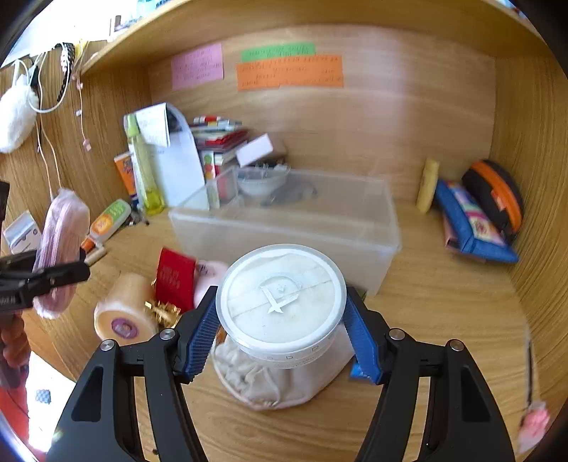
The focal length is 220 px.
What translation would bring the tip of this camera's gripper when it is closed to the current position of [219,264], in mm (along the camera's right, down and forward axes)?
(-64, -8, 88)

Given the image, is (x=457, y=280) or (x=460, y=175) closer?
(x=457, y=280)

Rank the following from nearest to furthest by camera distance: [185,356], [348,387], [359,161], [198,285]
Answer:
[185,356], [348,387], [198,285], [359,161]

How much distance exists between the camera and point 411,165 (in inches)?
13.42

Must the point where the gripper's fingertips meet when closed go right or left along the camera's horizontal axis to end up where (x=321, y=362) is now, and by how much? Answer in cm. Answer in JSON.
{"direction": "right", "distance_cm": 2.8}

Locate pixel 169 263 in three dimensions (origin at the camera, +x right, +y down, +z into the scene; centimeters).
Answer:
(-11.3, 2.8, 20.2)

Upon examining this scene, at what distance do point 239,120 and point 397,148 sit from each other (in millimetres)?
311

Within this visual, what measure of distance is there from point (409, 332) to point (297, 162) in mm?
351

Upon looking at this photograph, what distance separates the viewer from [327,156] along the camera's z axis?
0.388 m

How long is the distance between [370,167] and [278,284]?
35.3 centimetres

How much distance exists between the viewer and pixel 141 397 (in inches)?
4.99

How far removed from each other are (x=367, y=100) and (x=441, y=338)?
0.367 metres

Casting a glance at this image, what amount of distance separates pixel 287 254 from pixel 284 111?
0.345 meters

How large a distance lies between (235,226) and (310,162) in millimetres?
255

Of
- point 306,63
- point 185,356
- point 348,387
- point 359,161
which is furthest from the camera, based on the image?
point 359,161

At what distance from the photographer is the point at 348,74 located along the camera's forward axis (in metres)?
0.286

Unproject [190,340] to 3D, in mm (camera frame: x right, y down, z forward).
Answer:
(-34, 40, 72)

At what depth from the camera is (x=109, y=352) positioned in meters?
0.055

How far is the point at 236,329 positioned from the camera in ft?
0.293

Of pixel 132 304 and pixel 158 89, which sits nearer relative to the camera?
pixel 132 304

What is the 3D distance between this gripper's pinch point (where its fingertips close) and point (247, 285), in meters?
0.033

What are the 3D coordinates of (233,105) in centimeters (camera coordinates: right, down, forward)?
(-9.5, -26.5, 38.0)

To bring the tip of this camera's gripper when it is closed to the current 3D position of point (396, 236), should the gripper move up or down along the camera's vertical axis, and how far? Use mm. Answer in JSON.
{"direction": "up", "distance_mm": 37}

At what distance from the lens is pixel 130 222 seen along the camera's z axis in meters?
0.369

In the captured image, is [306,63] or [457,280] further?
[306,63]

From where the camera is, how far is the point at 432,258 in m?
0.249

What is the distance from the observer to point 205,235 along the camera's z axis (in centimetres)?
23.7
